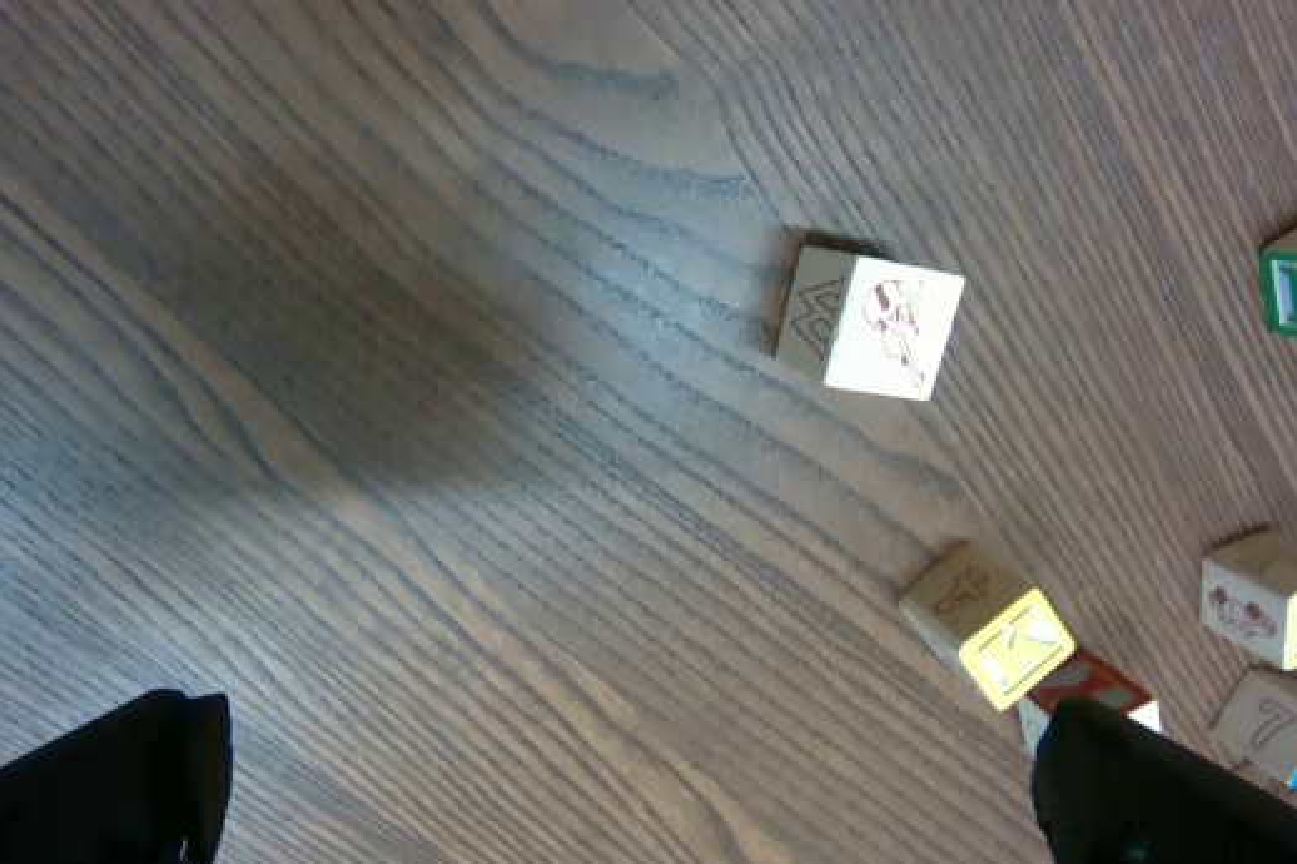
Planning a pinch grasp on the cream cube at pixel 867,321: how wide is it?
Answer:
~3.9 centimetres
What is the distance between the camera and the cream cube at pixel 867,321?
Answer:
~19.0 centimetres
